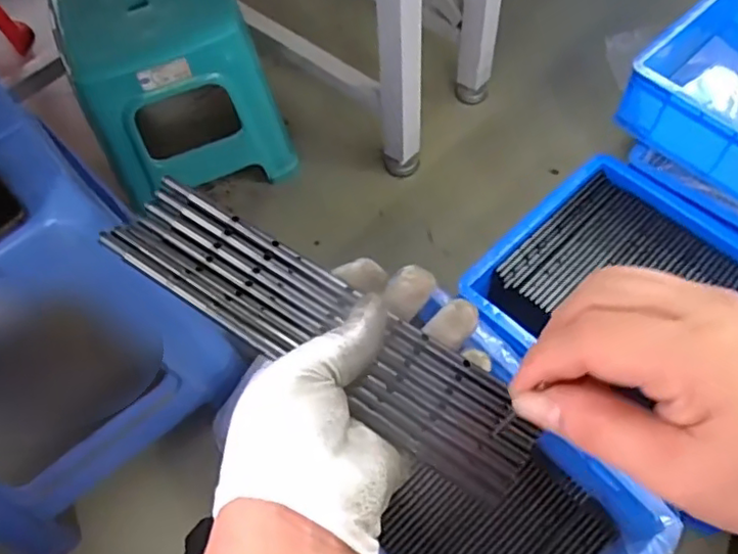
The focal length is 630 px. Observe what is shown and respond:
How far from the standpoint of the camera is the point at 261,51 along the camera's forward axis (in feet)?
3.75

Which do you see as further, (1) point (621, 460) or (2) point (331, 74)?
(2) point (331, 74)

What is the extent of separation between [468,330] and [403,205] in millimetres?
655

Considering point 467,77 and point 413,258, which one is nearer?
point 413,258

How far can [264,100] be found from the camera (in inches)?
35.25

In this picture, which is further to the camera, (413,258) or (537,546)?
(413,258)

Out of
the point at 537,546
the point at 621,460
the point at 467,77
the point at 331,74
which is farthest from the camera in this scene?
the point at 467,77

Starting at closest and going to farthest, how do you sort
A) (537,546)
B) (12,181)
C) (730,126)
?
1. (12,181)
2. (537,546)
3. (730,126)

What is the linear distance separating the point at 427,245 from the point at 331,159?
0.21 m

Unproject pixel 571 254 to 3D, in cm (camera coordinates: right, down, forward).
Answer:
(26.7, -3.0, 82.3)

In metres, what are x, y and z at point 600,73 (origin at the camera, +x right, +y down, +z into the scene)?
(0.403, -0.355, 1.090)

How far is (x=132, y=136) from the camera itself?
828mm

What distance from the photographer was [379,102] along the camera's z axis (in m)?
0.94

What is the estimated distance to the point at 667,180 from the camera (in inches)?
33.91

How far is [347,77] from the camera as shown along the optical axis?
942mm

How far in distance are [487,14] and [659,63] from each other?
0.857 feet

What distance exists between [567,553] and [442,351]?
1.653 feet

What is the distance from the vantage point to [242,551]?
228mm

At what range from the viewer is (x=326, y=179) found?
3.239 feet

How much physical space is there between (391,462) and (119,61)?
26.95 inches

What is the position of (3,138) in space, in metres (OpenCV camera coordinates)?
(-0.301, -0.114, 0.515)

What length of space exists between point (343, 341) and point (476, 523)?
541 millimetres

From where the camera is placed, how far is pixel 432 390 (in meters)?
0.30
